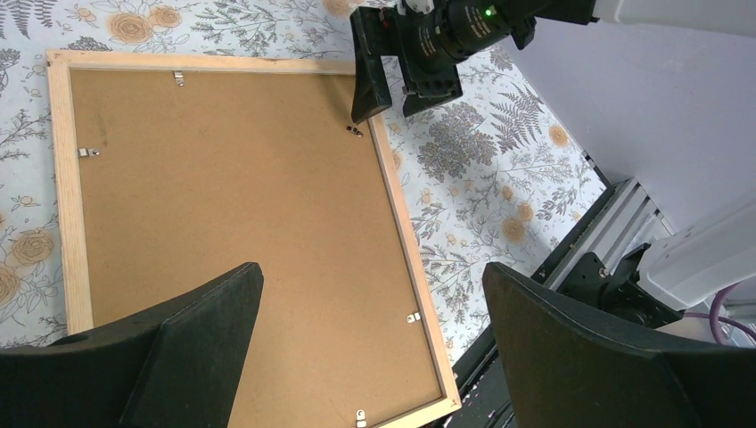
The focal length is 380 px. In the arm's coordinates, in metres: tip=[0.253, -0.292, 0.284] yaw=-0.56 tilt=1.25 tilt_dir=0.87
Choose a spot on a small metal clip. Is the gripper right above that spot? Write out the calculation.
Small metal clip: at (85, 152)
Where the gripper would land: (270, 322)
Error right in the picture ~ -0.189 m
Error up in the picture ~ 0.152 m
Picture right, in the arm's axes = (cos(yaw), sin(yaw)) = (cos(-0.56), sin(-0.56)) = (0.847, -0.531)
Picture up, in the arm's axes = (-sin(yaw), cos(yaw)) = (0.531, 0.847)
Move = error right * picture right + error up * picture up = -0.189 * (0.847, -0.531) + 0.152 * (0.531, 0.847) = (-0.079, 0.229) m
Target = tip + move = (0.253, -0.292) + (-0.079, 0.229) = (0.174, -0.063) m
Distance to move = sqrt((-0.079)**2 + 0.229**2) = 0.242 m
Lined up (within 0.02 m)? 0.242 >= 0.02, so no
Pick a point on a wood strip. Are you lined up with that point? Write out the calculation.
Wood strip: at (59, 78)
Where the gripper would land: (270, 322)
Error right in the picture ~ -0.225 m
Error up in the picture ~ 0.224 m
Picture right, in the arm's axes = (cos(yaw), sin(yaw)) = (cos(-0.56), sin(-0.56)) = (0.847, -0.531)
Picture up, in the arm's axes = (-sin(yaw), cos(yaw)) = (0.531, 0.847)
Move = error right * picture right + error up * picture up = -0.225 * (0.847, -0.531) + 0.224 * (0.531, 0.847) = (-0.072, 0.309) m
Target = tip + move = (0.253, -0.292) + (-0.072, 0.309) = (0.181, 0.017) m
Distance to move = sqrt((-0.072)**2 + 0.309**2) = 0.317 m
Lined up (within 0.02 m)? 0.317 >= 0.02, so no
